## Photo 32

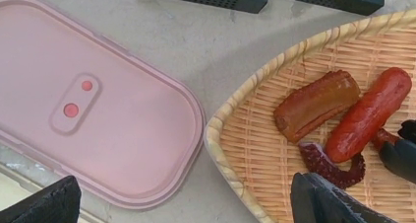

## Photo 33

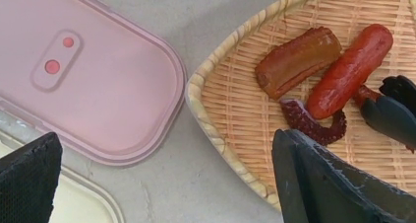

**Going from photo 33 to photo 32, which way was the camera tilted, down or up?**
up

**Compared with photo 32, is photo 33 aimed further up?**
no

